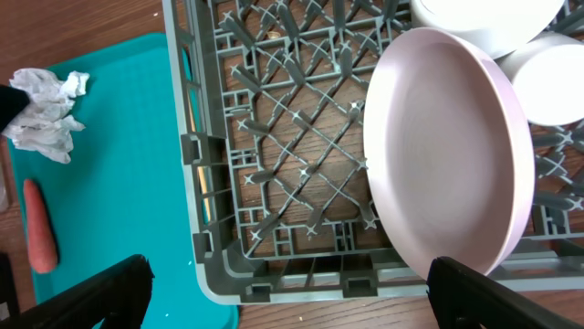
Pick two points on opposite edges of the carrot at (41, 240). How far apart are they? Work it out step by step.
Physical span ~ 12.2 cm
Edge pixels: (37, 187), (44, 272)
Span in pixels = sqrt((44 - 37)**2 + (272 - 187)**2) = 85 px
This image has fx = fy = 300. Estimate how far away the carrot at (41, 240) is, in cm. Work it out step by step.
Depth = focal length * physical span / span in pixels = 300 * 12.2 / 85 = 43.1 cm
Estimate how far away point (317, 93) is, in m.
0.349
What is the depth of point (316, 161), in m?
0.354
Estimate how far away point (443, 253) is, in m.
0.226
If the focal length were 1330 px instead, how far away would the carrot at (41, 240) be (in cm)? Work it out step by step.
Depth = focal length * physical span / span in pixels = 1330 * 12.2 / 85 = 190.9 cm
